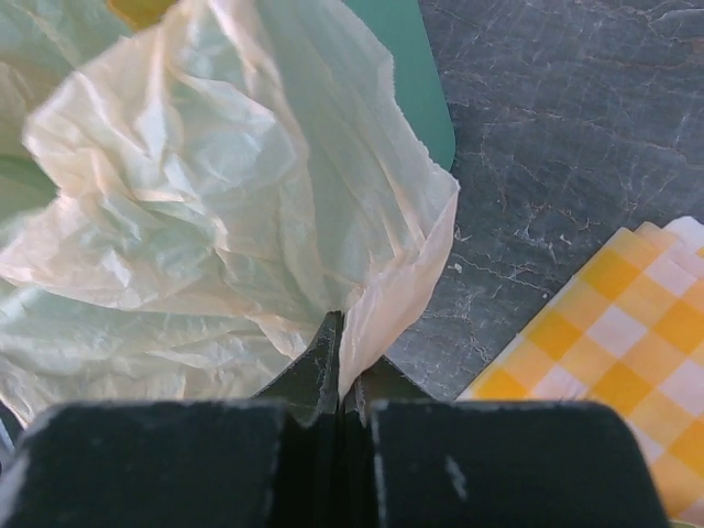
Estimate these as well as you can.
Is the spot at [490, 67] less than 72 centimeters from the camera?
yes
Is the spot at [433, 116] less than 10 centimeters from the camera?
no
Is the spot at [570, 129] less than 20 centimeters from the camera?
no
Is the spot at [576, 315] less than 50 centimeters from the camera?
yes
Is the spot at [674, 157] less than 20 centimeters from the camera?
no
Is the spot at [573, 220] less than 20 centimeters from the camera?
no
The spot at [680, 491] closer than 18 centimeters to the lens?
no
